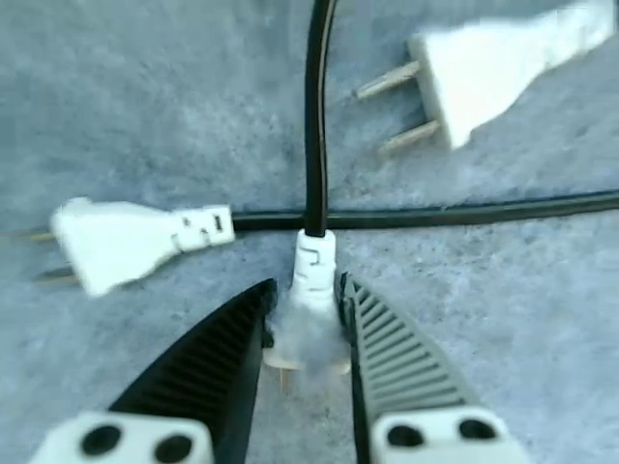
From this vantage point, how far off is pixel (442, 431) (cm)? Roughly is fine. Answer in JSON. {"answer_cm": 8}
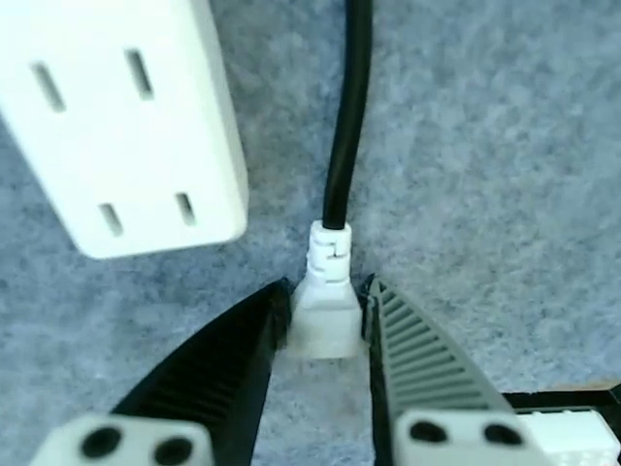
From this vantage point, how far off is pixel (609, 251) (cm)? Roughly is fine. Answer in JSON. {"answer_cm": 13}
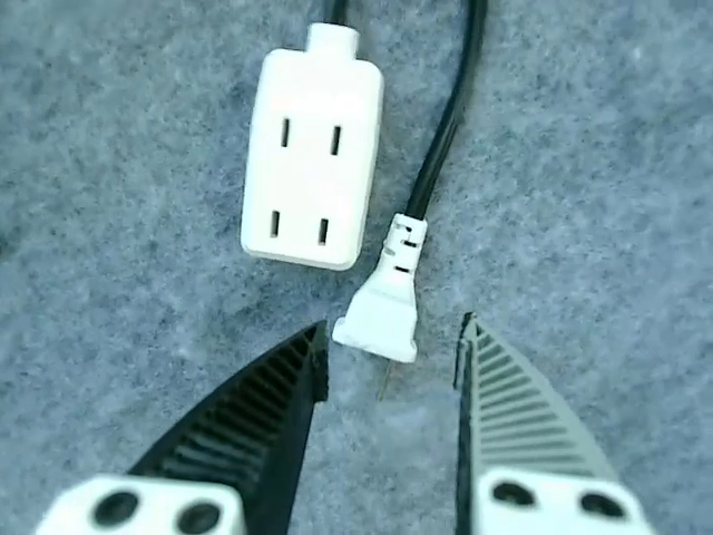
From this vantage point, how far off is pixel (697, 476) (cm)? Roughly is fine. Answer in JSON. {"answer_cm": 15}
